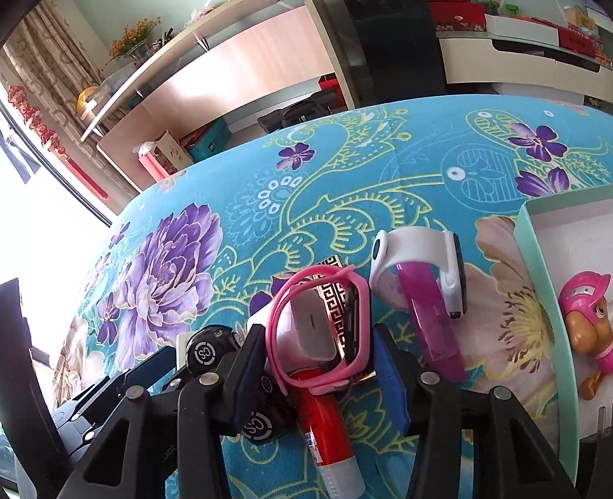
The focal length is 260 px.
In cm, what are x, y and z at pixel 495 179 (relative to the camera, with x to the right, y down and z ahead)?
(14.3, -5.6, 15.1)

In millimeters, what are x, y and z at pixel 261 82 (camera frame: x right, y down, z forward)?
(-247, -885, 1137)

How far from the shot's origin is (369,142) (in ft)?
0.734

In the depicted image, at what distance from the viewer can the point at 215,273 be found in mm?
213

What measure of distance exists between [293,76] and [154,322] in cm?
130.4

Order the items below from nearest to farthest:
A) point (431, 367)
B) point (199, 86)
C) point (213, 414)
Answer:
point (213, 414), point (431, 367), point (199, 86)

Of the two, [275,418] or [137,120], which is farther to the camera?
[137,120]

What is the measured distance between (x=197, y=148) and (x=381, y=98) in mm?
1043

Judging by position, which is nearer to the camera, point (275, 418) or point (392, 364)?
point (392, 364)

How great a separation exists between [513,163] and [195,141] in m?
1.562

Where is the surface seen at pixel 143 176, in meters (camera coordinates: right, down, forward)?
(-0.955, -0.440, 1.236)

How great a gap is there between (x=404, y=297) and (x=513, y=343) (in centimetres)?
7.0

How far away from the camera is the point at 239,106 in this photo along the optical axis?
1.268m

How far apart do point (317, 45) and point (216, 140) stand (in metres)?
0.865

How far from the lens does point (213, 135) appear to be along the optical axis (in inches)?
57.08

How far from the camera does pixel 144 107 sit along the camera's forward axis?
1.215 meters

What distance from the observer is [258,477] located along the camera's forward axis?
10.5 cm

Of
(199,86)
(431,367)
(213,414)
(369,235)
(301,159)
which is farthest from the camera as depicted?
(199,86)

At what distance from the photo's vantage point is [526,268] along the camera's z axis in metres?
0.112

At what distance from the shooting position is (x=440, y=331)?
11.1cm

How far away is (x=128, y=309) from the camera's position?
0.247 m

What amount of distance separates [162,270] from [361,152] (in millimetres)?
241

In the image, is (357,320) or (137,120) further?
(137,120)
